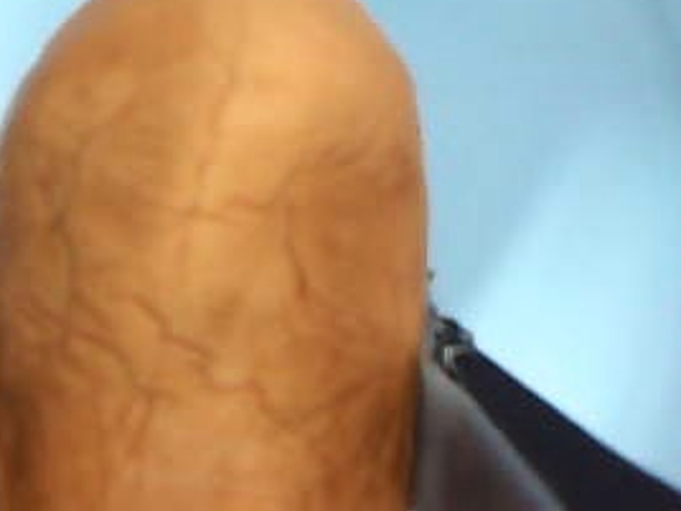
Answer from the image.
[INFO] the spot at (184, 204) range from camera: 108 mm
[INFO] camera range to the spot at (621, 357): 182 mm
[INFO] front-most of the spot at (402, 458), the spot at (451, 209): The spot at (402, 458)
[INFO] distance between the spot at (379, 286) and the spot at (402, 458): 18 mm
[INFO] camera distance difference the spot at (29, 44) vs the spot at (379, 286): 41 mm
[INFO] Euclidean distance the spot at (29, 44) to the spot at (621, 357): 99 mm
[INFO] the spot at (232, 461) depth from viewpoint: 108 mm
